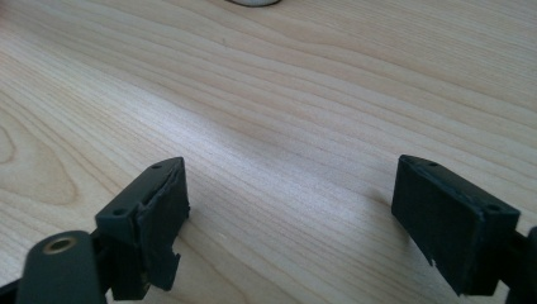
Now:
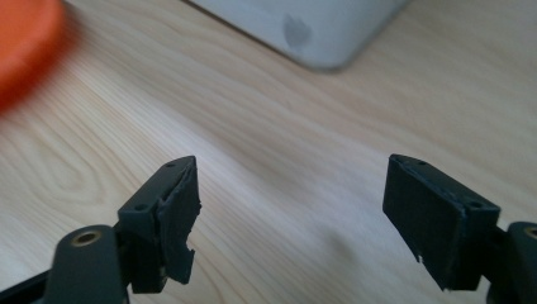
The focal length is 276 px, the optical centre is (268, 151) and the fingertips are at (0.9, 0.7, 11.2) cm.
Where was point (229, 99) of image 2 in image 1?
[160, 43]
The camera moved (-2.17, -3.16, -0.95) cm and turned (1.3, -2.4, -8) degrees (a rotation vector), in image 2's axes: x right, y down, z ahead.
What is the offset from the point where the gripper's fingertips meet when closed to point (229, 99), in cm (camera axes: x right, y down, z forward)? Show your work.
In image 1: (160, 43)
Lens distortion: small
With the camera's turn undone = (160, 43) rotated by (-1.3, 2.4, 8) degrees = (189, 39)
Parallax in y = 39 − 99 = -60 px
Pixels from centre = 39 − 151 = -112 px
Depth = (focal length × move down − pixels from centre × move ahead) ÷ parallax = (276 × (-3.16) − (-112) × (-0.95)) ÷ (-60) = (-872.16 − 106.4) ÷ (-60) = -978.56 ÷ (-60) = 16.3 cm
Right of the camera = (x − centre x) × depth ÷ focal length = (229 − 268) × 16.3 ÷ 276 = -2.3 cm
Down from the camera = (y − centre y) × depth ÷ focal length = (99 − 151) × 16.3 ÷ 276 = -3.1 cm
From the fingertips = (right, down, depth) − fingertips = (-2.3, -3.1, 16.3) − (0.9, 0.7, 11.2) = (-3.2, -3.8, 5.1) cm
Between the fingers? no
